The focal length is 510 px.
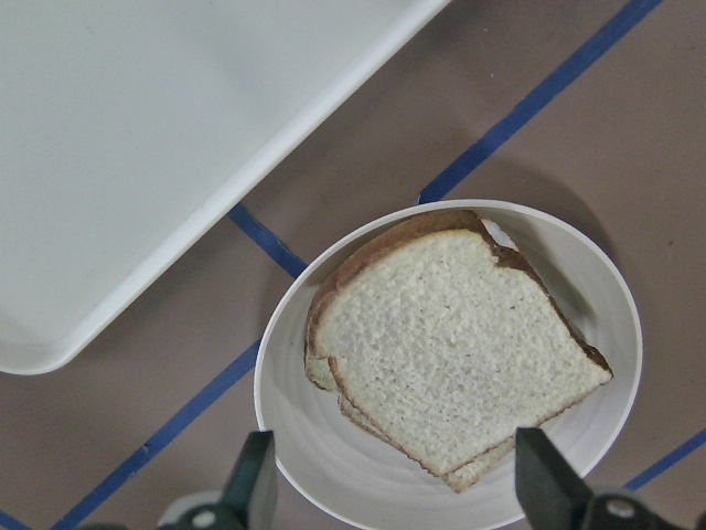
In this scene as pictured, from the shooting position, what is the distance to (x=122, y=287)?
0.837 feet

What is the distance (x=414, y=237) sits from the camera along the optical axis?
0.205 m

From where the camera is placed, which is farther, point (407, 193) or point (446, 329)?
point (407, 193)

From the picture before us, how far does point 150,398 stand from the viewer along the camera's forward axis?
28.1cm

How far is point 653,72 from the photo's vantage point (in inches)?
9.38

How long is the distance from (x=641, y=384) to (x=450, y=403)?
0.133 m

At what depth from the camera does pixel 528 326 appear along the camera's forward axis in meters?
0.229

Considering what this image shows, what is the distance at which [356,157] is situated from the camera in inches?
9.57

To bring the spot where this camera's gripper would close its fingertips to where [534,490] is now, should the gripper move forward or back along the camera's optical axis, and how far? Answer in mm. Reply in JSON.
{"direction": "back", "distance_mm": 25}

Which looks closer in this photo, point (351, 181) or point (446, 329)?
point (446, 329)

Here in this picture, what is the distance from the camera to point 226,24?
8.62 inches

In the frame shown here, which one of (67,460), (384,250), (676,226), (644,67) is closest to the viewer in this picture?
(384,250)

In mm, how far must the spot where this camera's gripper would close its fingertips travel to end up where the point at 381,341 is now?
71

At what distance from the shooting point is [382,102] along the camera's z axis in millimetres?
235

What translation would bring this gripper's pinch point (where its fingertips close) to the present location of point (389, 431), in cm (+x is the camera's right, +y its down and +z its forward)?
(0.5, 2.4, 9.2)

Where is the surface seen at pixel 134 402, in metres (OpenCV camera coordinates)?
(-0.121, 0.075, 0.281)

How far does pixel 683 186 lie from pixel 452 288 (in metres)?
0.142

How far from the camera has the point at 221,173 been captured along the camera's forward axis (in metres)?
0.240

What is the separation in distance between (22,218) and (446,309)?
0.661ft

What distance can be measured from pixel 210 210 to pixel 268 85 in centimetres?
6.3

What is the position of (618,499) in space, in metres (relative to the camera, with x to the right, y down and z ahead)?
(0.055, 0.049, 0.106)

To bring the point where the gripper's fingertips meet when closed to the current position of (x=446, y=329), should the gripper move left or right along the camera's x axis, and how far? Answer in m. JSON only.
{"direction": "right", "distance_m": 0.028}

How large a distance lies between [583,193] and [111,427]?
0.924 ft

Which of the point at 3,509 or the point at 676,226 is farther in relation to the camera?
the point at 3,509

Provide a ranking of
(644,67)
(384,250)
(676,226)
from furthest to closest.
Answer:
(676,226) > (644,67) > (384,250)

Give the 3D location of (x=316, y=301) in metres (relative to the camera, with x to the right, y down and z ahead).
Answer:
(-0.018, 0.017, 0.232)

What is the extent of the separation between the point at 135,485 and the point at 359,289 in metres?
0.198
